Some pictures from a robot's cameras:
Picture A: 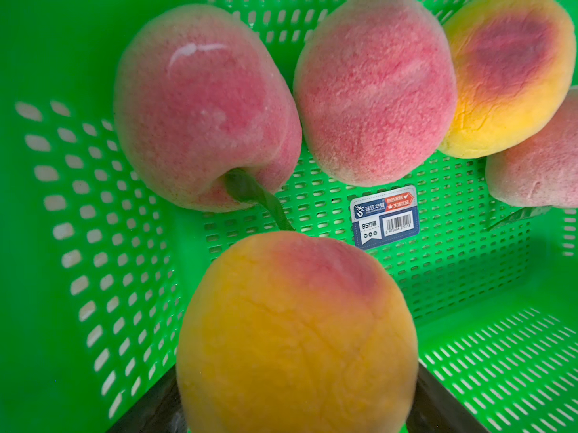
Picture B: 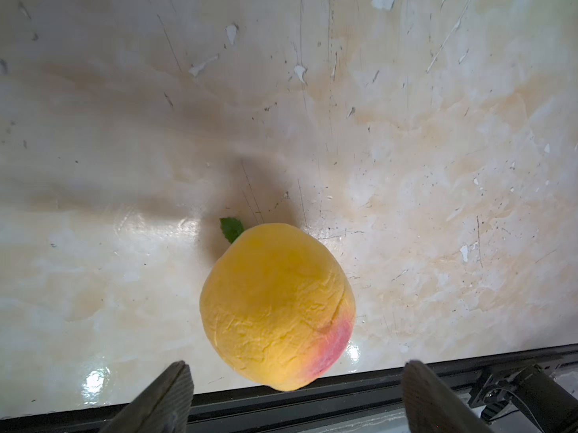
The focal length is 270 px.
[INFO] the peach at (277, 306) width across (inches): 2.7
